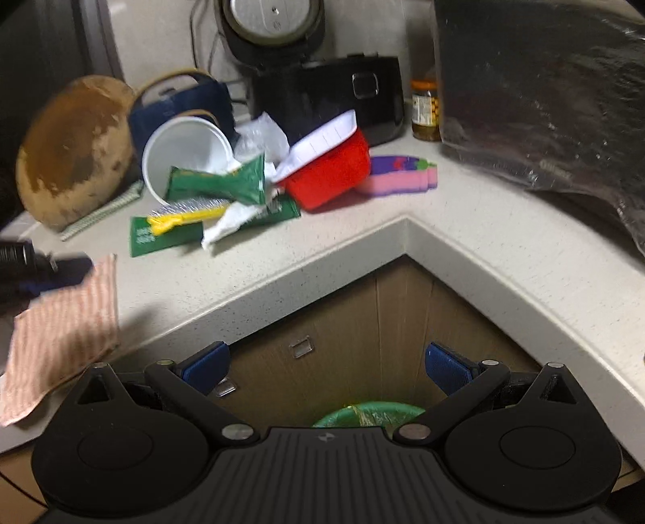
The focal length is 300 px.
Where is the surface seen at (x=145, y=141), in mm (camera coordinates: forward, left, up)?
(441, 329, 239)

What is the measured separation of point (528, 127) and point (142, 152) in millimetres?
623

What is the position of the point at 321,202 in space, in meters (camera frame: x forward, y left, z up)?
(0.339, 0.004, 0.080)

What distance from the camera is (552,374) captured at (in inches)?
2.75

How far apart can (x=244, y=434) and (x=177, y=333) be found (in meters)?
0.237

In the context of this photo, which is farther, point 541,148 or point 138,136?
point 138,136

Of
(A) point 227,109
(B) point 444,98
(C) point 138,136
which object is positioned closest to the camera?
(B) point 444,98

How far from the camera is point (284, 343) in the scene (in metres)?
0.359

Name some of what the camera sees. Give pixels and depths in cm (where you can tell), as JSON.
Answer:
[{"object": "green foil wrapper", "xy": [220, 184], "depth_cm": 32.1}, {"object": "liner", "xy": [369, 415], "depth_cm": 49.7}, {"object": "yellow-and-silver packet", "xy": [188, 212], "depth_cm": 30.0}, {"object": "white paper cup", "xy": [188, 155], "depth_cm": 44.3}, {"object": "flat green sachet", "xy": [161, 238]}, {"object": "pink-and-purple sponge", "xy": [399, 177], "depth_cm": 35.2}]

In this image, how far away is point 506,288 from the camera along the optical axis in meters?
0.232

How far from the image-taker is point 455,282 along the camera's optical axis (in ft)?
0.966

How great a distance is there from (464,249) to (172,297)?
0.303 meters

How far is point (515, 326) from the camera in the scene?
23.5cm

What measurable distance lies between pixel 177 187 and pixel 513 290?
1.419 ft

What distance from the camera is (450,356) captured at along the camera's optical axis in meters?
0.110

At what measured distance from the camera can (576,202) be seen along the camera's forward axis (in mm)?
258

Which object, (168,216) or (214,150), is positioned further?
(214,150)

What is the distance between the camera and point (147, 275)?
326mm
